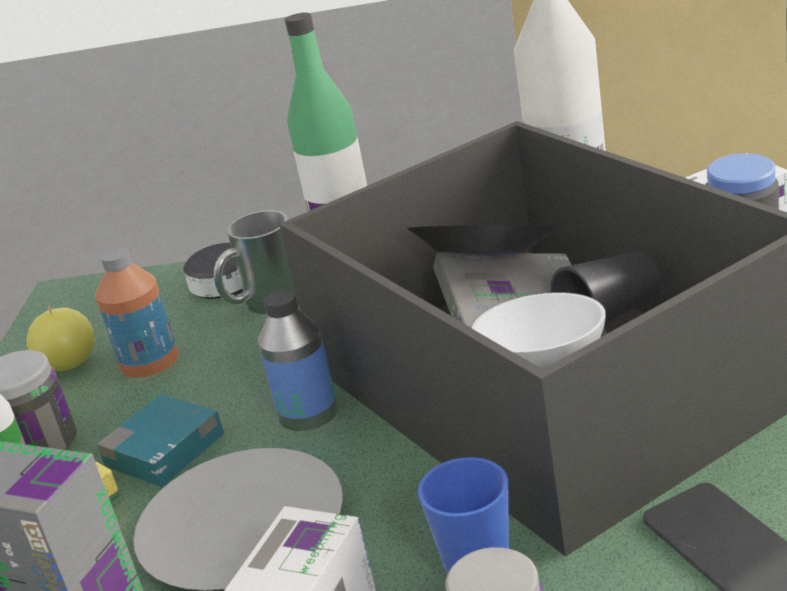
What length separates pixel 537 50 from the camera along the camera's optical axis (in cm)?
125.8

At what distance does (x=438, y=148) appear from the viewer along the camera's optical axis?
3874mm

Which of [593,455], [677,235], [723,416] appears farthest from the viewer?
[677,235]

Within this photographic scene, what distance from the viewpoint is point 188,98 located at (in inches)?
188.39

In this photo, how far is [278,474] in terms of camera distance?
1080 millimetres

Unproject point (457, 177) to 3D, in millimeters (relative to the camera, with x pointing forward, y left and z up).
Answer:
(1256, -68, 125)

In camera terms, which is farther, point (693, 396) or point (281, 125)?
point (281, 125)

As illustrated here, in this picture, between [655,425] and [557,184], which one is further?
[557,184]

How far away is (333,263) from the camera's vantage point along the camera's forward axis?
1089 mm

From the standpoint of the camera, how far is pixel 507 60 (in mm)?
4509

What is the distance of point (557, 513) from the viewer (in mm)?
917

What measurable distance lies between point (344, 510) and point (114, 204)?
3079 mm

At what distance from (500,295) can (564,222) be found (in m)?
0.161

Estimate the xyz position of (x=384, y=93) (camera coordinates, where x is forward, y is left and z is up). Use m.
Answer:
(4.428, 0.032, 0.754)

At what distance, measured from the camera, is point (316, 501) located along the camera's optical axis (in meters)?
1.033

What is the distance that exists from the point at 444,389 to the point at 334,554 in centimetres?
19.0

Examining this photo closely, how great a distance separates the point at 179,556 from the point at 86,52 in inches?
197.06
